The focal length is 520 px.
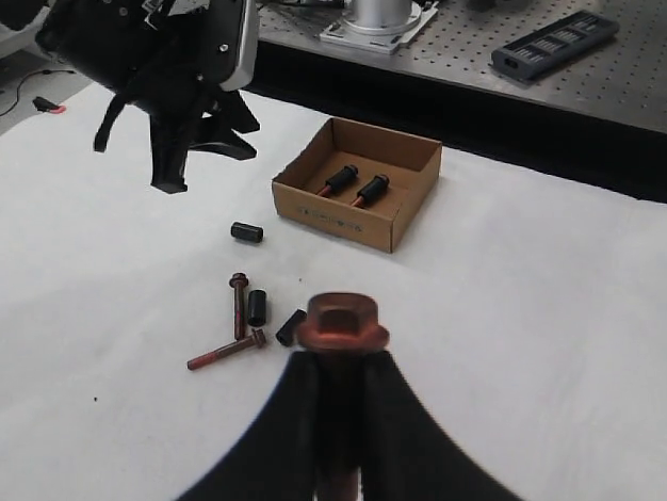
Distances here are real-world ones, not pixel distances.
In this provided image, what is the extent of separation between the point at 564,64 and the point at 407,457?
71.7 cm

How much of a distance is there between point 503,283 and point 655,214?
19.8cm

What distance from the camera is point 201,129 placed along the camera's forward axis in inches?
16.64

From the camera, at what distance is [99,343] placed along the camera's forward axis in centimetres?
50.9

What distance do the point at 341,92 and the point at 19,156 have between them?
459 mm

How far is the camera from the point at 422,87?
694mm

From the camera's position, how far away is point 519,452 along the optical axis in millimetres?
415

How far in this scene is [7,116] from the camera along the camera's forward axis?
6.469 feet

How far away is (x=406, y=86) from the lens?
70.6 cm

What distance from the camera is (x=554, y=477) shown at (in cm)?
40.1

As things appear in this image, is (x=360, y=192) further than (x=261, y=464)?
Yes

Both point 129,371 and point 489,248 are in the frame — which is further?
point 489,248

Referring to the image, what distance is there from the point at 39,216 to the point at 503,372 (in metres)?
0.552

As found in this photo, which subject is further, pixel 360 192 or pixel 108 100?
pixel 108 100

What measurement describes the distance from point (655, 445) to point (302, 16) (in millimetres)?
733

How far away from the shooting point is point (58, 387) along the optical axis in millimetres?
481

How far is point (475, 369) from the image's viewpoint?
0.463 m

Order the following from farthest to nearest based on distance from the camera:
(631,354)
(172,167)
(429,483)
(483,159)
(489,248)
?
1. (483,159)
2. (489,248)
3. (631,354)
4. (172,167)
5. (429,483)

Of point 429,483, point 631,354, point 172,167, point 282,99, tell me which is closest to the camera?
point 429,483

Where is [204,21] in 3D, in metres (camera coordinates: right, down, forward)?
(-0.092, -0.162, 0.365)

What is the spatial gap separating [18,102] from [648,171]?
2.194m

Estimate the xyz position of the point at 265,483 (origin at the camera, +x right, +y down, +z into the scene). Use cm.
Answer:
(-0.8, 2.8, 6.5)

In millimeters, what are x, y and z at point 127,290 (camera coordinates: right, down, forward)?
(-215, 41, 551)
